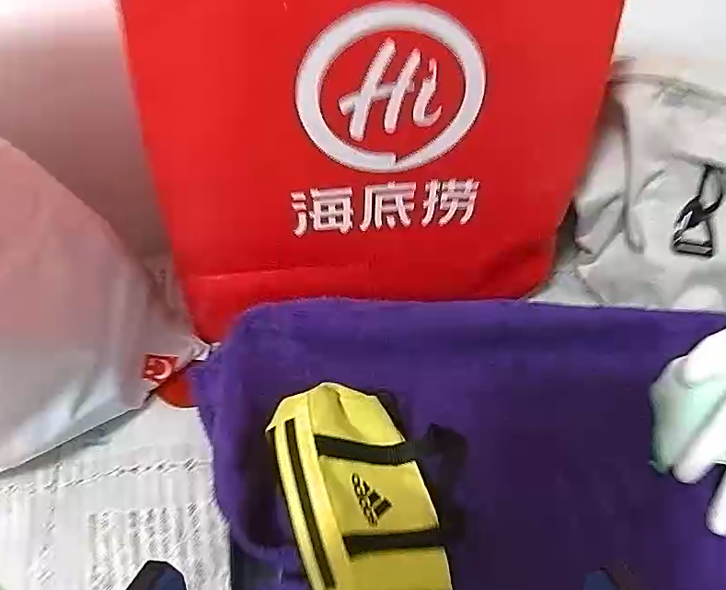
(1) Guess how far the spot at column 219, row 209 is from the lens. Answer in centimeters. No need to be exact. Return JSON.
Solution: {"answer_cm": 28}
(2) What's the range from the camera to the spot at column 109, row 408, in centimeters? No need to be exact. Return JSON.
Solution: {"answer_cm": 27}
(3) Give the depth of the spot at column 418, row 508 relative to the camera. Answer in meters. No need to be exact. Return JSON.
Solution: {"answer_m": 0.24}
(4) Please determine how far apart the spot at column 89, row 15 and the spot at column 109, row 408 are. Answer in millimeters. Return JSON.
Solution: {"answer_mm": 233}
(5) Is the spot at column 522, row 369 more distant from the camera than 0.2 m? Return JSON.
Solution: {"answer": true}
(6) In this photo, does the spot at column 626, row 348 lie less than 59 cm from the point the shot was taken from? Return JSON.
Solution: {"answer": true}
